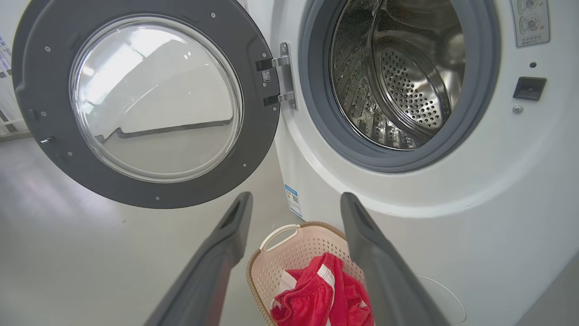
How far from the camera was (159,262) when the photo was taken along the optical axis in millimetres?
724

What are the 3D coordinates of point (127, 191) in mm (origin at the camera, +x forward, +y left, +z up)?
(466, 338, -23)

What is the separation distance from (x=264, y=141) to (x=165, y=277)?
1.693 feet

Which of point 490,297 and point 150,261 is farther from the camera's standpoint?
point 150,261

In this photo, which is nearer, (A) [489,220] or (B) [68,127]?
(A) [489,220]

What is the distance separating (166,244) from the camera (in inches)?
31.27

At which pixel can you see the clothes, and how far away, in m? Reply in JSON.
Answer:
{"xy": [317, 299], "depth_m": 0.400}

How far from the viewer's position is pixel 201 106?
44.4 cm

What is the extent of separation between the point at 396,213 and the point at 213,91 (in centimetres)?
42.1

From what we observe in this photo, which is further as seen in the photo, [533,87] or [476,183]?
[476,183]

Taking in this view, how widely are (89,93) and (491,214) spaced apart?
627 mm

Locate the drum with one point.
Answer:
(397, 77)

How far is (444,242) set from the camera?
34.5 cm

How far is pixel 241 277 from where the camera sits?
62.1 cm

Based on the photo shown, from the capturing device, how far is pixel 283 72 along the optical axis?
490mm

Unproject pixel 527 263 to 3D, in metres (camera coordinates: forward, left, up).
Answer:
(0.260, -0.299, -0.104)

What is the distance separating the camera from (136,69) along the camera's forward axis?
37.6cm

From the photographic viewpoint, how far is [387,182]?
411mm

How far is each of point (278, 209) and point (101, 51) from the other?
0.670 meters
